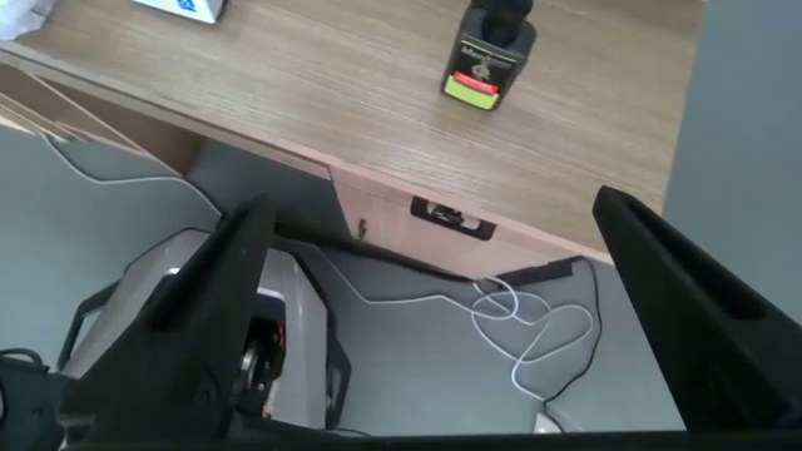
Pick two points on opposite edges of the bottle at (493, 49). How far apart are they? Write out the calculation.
Real span ~ 6.2 cm
Edges: (456, 35), (525, 61)
Apparent span = sqrt((525 - 456)**2 + (61 - 35)**2) = 74 px
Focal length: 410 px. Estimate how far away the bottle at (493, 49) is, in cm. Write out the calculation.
Depth = focal length * real span / apparent span = 410 * 6.2 / 74 = 34.4 cm
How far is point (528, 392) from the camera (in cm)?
107.9
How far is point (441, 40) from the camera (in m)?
0.45
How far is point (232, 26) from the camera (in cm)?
43.0
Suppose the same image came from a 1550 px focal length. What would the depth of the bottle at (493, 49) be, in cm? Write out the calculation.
Depth = focal length * real span / apparent span = 1550 * 6.2 / 74 = 129.9 cm
